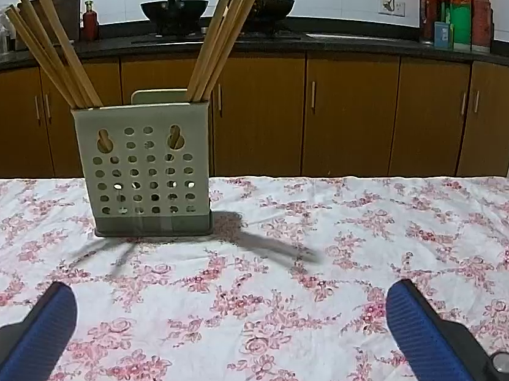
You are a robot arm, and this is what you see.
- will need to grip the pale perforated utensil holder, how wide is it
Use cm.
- 12.8 cm
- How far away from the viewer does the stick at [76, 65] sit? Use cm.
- 30.2 cm
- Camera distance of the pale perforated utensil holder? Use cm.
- 37.6 cm
